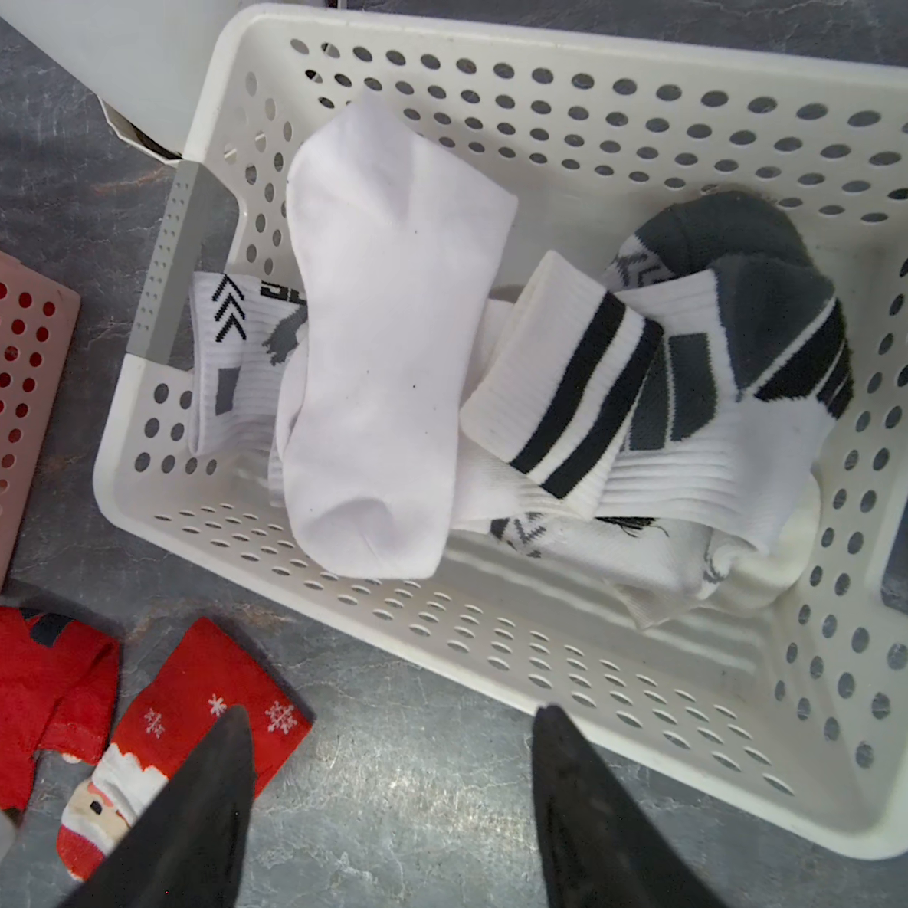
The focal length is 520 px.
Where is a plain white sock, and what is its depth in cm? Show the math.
Pixel: (401, 221)
Opposite edges: (324, 566), (414, 134)
Apparent size = sqrt((414 - 324)^2 + (566 - 134)^2) = 441 px
Physical size: about 16.0 cm
Depth = focal length * physical size / apparent size = 520 * 16.0 / 441 = 18.9 cm
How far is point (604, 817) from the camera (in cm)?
7.0
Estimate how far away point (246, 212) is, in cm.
24.0
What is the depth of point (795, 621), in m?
0.20
